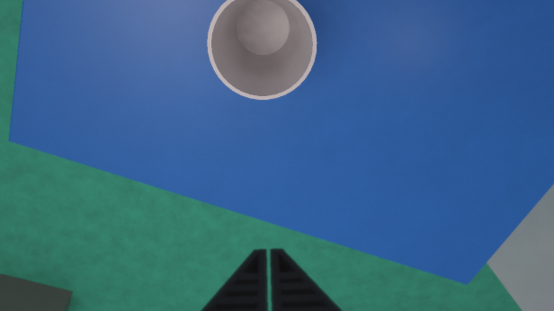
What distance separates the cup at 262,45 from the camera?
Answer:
38.0 centimeters.
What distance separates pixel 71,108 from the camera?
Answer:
40.9 centimeters.
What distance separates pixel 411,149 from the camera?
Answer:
44.4 centimeters.
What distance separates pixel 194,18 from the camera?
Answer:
37.1 centimeters.
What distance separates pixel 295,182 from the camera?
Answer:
45.9 centimeters.
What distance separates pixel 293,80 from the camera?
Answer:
30.8 centimeters.
